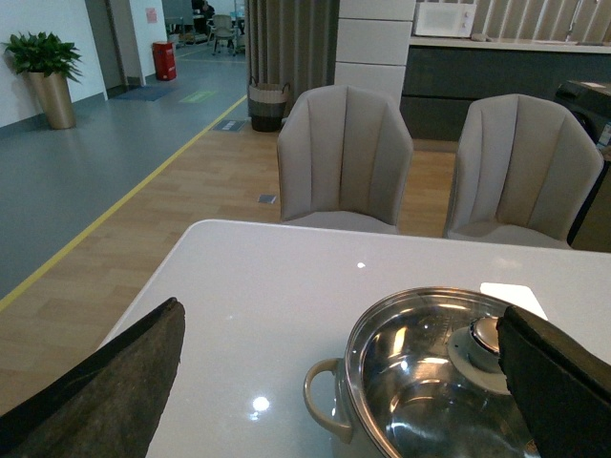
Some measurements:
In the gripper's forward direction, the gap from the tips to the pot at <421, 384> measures 21.5 centimetres.
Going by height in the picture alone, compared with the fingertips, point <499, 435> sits lower.
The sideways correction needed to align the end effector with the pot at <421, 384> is 12.6 centimetres to the right.
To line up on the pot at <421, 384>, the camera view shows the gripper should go down.
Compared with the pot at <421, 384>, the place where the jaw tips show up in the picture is higher.
